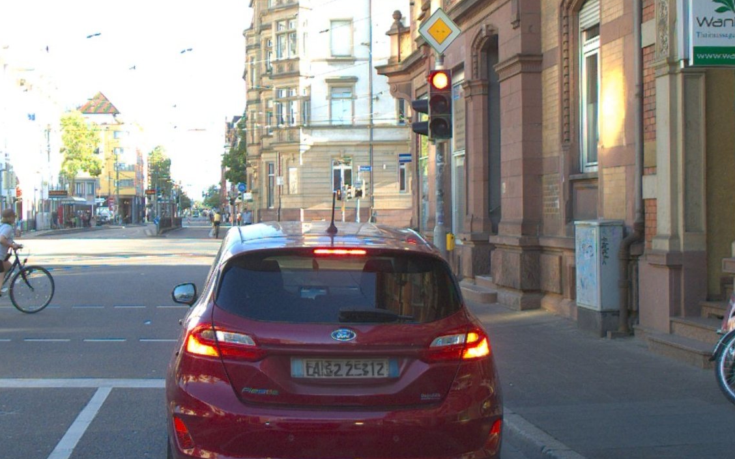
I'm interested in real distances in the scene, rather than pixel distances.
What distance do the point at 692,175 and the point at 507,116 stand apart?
17.9 feet

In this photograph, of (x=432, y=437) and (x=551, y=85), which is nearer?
(x=432, y=437)

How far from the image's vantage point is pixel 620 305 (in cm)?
1224

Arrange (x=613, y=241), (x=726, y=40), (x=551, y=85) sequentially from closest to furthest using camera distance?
(x=726, y=40) < (x=613, y=241) < (x=551, y=85)

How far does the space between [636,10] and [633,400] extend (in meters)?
5.28

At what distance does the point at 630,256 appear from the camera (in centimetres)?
1202

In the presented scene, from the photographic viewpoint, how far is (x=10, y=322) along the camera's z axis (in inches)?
567

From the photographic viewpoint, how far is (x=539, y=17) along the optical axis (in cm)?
1544

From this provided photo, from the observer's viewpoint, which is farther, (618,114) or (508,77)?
(508,77)

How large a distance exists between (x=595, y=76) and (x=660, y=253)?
13.2 feet

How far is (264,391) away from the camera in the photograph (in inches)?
192

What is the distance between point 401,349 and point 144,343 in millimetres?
8066

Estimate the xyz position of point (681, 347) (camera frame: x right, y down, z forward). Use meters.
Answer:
(3.01, 1.08, 10.41)

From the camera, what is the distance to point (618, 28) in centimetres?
1267

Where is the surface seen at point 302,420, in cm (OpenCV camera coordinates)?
(-29, 82, 476)

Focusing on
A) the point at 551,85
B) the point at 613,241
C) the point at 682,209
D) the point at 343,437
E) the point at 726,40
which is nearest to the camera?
the point at 343,437

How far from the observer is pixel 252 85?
7834 cm

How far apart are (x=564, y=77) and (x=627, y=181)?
8.72ft

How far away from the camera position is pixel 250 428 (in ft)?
15.5

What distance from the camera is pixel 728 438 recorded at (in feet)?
23.0

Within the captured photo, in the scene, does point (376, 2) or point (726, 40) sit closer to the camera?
point (726, 40)

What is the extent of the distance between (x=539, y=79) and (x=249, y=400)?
11431mm

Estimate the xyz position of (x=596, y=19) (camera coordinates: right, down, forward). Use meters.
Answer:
(2.98, -2.63, 14.00)
